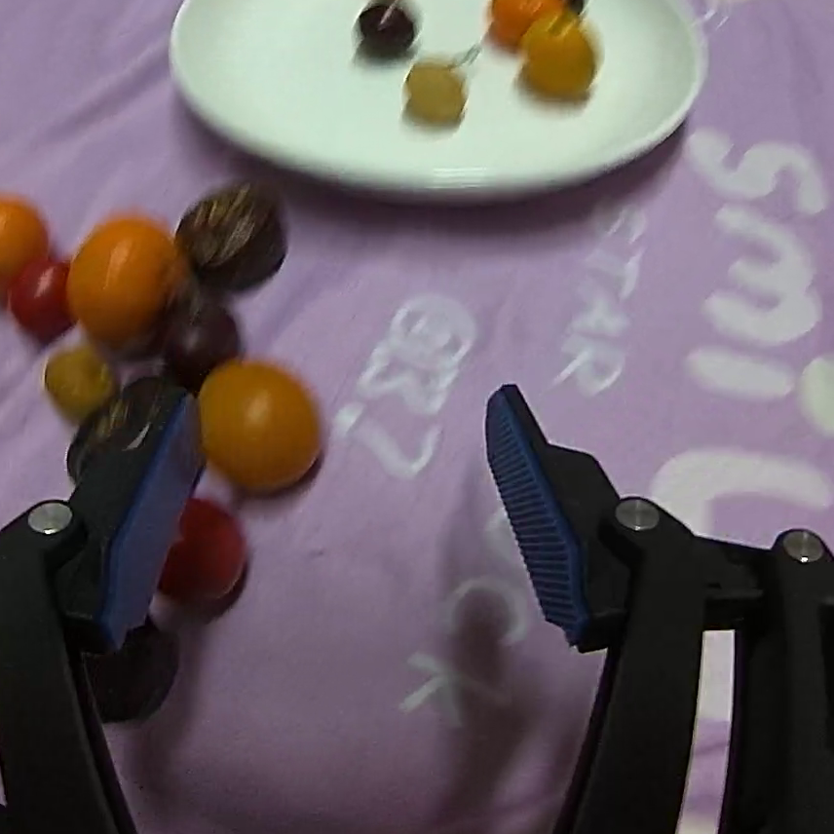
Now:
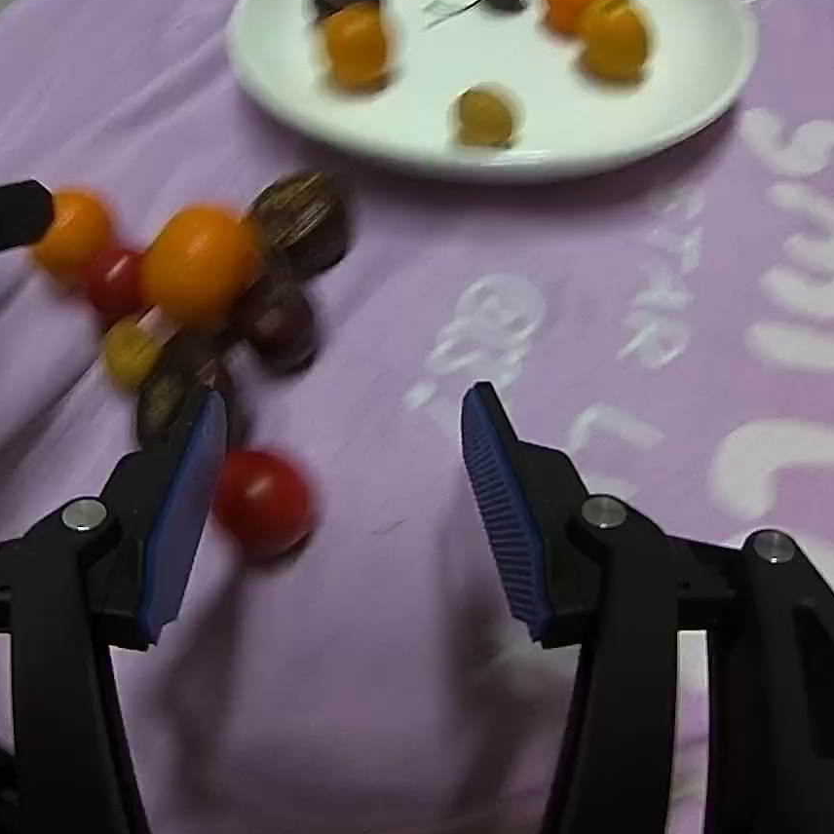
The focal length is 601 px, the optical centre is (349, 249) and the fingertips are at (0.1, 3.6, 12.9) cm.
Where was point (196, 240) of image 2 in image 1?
[119, 254]
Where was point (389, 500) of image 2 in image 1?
[321, 522]
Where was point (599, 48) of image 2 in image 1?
[544, 65]
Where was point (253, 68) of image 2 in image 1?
[189, 78]
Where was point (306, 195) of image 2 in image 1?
[236, 210]
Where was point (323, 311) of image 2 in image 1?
[249, 330]
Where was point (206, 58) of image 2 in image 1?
[147, 63]
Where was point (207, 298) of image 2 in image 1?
[126, 316]
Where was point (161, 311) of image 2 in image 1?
[83, 326]
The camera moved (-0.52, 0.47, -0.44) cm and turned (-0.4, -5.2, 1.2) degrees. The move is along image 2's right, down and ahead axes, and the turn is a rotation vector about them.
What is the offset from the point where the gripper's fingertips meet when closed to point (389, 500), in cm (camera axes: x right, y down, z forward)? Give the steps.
Same point in image 1: (321, 522)
Lens distortion: too large to triangulate
Depth ≈ 16.1 cm
Right of the camera ≈ 1.1 cm
Down from the camera ≈ 7.2 cm
From the fingertips = (right, down, depth) - fingertips = (1.1, 7.2, 16.1) - (0.1, 3.6, 12.9) = (1.0, 3.6, 3.2) cm
Would the fingertips close on that exact spot? no
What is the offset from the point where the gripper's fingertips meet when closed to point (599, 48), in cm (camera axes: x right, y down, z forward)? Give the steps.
Same point in image 1: (544, 65)
Lens distortion: too large to triangulate
Depth ≈ 23.0 cm
Right of the camera ≈ 10.7 cm
Down from the camera ≈ -8.6 cm
From the fingertips = (right, down, depth) - fingertips = (10.7, -8.6, 23.0) - (0.1, 3.6, 12.9) = (10.6, -12.2, 10.1) cm
Would the fingertips close on that exact spot? no
